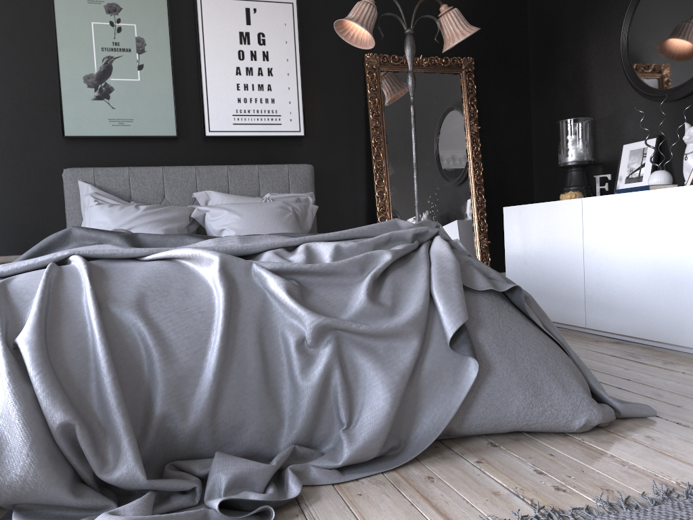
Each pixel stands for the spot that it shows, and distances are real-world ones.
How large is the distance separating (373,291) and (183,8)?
3.40 m

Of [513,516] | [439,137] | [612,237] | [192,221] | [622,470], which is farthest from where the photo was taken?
[439,137]

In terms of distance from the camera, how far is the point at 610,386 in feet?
8.62

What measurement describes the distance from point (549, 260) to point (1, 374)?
3.53 m

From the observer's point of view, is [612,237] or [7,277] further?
[612,237]

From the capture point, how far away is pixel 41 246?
7.90 feet

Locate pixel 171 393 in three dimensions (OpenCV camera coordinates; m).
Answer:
(-0.51, 0.35, 1.75)

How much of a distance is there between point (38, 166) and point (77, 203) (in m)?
0.41

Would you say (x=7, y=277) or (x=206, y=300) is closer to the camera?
(x=206, y=300)

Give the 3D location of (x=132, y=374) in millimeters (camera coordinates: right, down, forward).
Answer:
(-632, 301, 1771)

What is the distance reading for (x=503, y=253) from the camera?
5.35m

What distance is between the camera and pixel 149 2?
435 centimetres

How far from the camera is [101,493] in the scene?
165 centimetres

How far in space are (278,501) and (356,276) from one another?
835mm

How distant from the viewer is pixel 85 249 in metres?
2.27

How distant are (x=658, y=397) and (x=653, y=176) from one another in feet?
5.69

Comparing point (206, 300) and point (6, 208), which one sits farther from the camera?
point (6, 208)

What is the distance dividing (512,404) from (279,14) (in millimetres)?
3730

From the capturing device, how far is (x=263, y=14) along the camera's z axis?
4.59 metres

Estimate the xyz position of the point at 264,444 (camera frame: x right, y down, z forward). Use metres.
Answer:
(-0.25, 0.53, 1.84)

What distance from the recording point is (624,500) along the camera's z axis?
1.54 metres

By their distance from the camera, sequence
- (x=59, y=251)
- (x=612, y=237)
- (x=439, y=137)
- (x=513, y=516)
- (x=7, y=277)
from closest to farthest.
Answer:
(x=513, y=516)
(x=7, y=277)
(x=59, y=251)
(x=612, y=237)
(x=439, y=137)

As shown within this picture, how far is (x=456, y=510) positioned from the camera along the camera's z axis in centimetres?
154
